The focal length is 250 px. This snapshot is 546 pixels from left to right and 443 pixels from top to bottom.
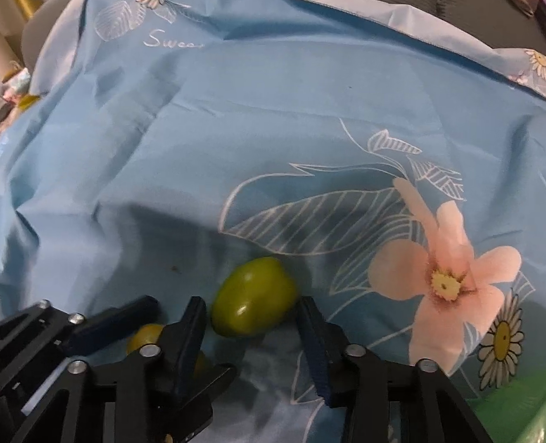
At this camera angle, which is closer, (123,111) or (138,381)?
(138,381)

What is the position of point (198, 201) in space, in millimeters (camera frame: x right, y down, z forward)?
(-39, -11, 128)

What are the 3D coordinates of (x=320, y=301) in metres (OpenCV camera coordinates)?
(0.024, 0.039, 0.121)

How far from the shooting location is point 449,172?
14.7cm

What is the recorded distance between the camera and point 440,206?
5.20 inches

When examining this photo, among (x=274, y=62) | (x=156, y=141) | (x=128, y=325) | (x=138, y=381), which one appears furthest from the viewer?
(x=274, y=62)

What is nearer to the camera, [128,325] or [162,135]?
[128,325]

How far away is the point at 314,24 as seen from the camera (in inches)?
9.94

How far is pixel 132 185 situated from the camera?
138 mm

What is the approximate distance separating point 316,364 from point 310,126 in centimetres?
15.5

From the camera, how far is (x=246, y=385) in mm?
111

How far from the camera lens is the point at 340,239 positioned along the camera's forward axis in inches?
4.76

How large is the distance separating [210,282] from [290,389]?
73mm

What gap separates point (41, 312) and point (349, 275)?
160mm

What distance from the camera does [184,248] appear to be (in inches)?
5.35

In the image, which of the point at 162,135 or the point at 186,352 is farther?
the point at 162,135

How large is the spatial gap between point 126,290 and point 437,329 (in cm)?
17.4

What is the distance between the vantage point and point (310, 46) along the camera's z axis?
0.249 meters

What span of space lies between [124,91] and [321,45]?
0.225m

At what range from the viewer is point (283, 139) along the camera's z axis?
0.556 feet

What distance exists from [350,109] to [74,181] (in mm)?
217

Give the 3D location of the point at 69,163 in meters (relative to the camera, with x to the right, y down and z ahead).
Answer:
(-0.155, -0.049, 0.146)

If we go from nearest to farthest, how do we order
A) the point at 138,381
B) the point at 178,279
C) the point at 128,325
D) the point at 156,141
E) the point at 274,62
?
the point at 138,381 < the point at 128,325 < the point at 178,279 < the point at 156,141 < the point at 274,62
